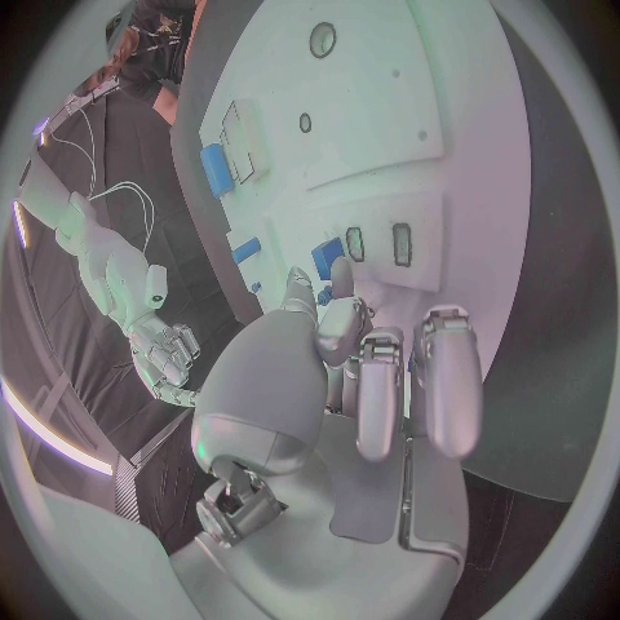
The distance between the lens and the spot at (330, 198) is 125 millimetres.
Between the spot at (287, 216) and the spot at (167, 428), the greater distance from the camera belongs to the spot at (167, 428).
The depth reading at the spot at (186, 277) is 881 millimetres.
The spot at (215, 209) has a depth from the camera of 321 millimetres.
